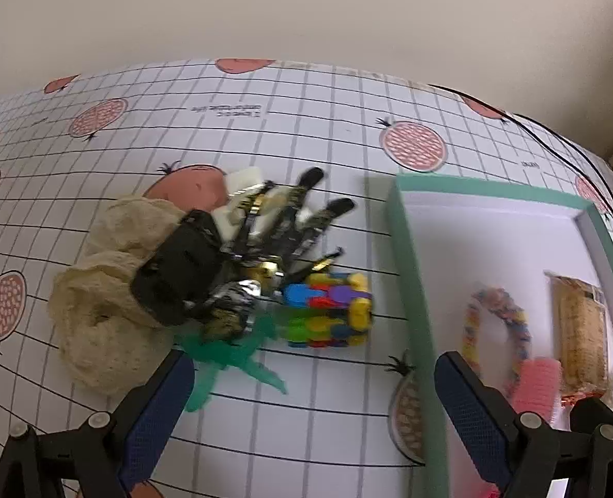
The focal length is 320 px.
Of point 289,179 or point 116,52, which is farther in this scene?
point 116,52

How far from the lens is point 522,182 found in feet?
0.840

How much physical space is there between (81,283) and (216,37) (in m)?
0.380

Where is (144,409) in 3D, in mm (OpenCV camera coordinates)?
(-45, 43, 70)

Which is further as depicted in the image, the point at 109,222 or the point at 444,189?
the point at 444,189

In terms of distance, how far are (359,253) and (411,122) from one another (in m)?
0.163

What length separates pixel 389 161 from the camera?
0.809 ft

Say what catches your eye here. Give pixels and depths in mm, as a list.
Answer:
- bench (313, 429): 146 mm

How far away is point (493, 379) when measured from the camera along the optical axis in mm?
158

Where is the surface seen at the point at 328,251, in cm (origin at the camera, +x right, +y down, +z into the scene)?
(1.4, 0.1, 20.1)

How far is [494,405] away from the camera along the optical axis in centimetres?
7.0

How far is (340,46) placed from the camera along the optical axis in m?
0.362

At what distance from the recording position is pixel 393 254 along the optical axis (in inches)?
7.96

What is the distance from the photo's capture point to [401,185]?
0.662 feet

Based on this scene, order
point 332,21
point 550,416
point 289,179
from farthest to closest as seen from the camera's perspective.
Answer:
1. point 332,21
2. point 289,179
3. point 550,416

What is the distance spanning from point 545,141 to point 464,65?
0.152 metres

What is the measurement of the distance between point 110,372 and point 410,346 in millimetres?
167

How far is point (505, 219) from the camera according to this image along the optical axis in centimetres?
22.4
